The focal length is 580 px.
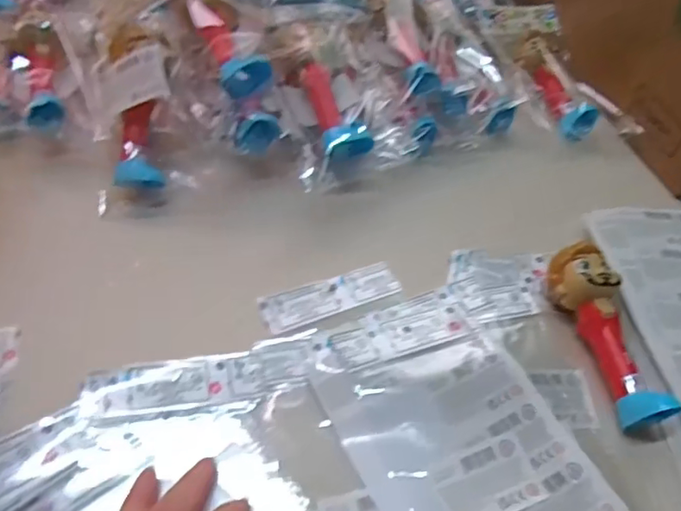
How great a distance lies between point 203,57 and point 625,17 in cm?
36.9

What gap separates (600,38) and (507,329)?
1.060 ft

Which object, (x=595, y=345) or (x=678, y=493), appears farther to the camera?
(x=595, y=345)

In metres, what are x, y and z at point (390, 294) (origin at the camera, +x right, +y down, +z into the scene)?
(0.035, 0.028, 0.405)

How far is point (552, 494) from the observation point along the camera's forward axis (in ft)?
1.063

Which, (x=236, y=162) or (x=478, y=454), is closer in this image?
(x=478, y=454)

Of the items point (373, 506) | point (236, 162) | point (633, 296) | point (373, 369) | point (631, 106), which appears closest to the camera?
point (373, 506)

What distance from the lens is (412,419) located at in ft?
1.132

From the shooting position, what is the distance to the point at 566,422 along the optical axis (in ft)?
1.156

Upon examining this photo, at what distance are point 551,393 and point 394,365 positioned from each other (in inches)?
3.95

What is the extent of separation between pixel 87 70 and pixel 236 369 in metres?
0.277

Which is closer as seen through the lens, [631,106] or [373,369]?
[373,369]

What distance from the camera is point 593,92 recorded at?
1.820 ft

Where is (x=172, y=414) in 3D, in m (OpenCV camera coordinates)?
(-0.096, 0.091, 0.330)

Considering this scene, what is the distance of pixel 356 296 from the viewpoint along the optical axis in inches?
15.78

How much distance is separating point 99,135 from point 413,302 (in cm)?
26.3

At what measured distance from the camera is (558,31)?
593 mm

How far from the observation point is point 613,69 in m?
0.533

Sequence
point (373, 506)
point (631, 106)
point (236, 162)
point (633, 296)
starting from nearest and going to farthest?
point (373, 506) → point (633, 296) → point (236, 162) → point (631, 106)

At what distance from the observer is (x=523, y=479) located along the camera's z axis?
1.076ft

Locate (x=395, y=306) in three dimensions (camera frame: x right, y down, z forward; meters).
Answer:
(0.038, 0.036, 0.399)

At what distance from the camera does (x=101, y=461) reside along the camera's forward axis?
0.310 m

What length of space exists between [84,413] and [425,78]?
0.349 metres
